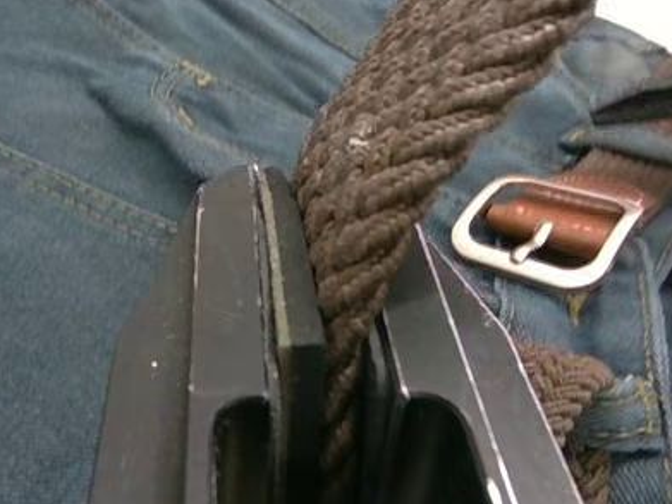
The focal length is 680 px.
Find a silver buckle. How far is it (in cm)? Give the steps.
Position in the image: (513, 262)
Edge pixels: (461, 213), (619, 250)
Apparent span = sqrt((619 - 461)^2 + (250 - 213)^2) = 162 px
Actual span ≈ 4.7 cm
Depth = focal length * actual span / apparent span = 680 * 4.7 / 162 = 19.7 cm
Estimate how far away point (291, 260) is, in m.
0.067
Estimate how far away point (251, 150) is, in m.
0.224
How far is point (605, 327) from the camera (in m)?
0.180
